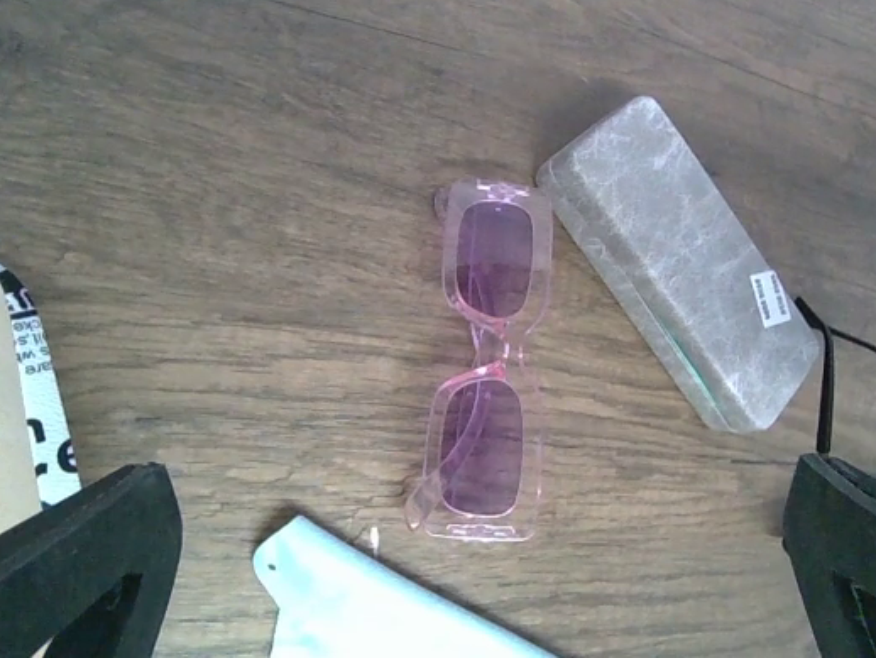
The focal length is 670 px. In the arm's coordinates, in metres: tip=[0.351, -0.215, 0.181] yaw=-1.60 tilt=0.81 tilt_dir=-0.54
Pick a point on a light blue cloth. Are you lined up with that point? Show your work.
Light blue cloth: at (345, 606)
Going straight down, the gripper lands at: (274, 456)
Gap right in the picture ≈ 0.028 m
Gap up in the picture ≈ -0.053 m
Picture right, in the arm's axes = (cos(yaw), sin(yaw)) = (cos(-1.60), sin(-1.60)) = (-0.029, -1.000)
Picture up, in the arm's axes = (-sin(yaw), cos(yaw)) = (1.000, -0.029)
Move = gap right × picture right + gap up × picture up = 0.028 × (-0.029, -1.000) + (-0.053) × (1.000, -0.029) = (-0.054, -0.026) m
New position = tip + move = (0.351, -0.215) + (-0.054, -0.026) = (0.297, -0.241) m
Length of the move = √((-0.054)² + (-0.026)²) = 0.060 m
Lined up (within 0.02 m)? 0.060 ≥ 0.02, so no
